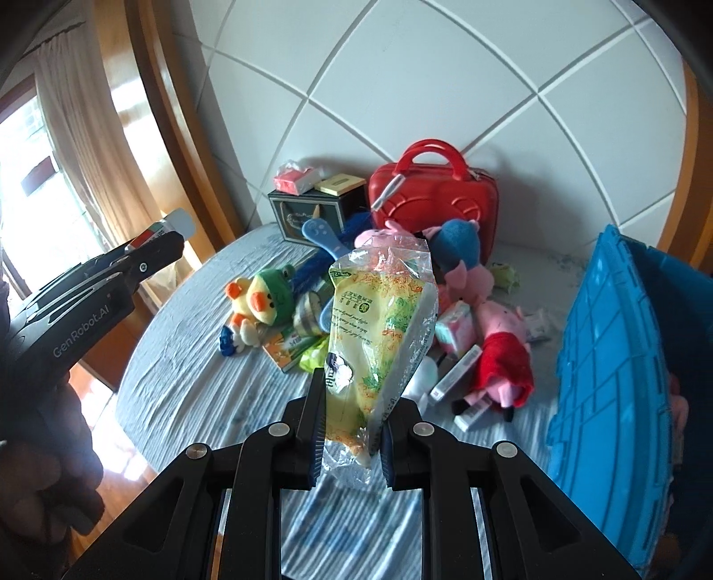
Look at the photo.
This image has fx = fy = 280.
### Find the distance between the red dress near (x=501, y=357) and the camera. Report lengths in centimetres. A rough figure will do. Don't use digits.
Thirty-five centimetres

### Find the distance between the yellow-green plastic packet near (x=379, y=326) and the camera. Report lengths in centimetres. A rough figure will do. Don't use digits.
Nine centimetres

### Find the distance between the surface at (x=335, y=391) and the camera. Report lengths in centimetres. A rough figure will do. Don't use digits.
Nine centimetres

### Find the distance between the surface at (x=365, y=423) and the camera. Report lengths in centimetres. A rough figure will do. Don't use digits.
Nine centimetres

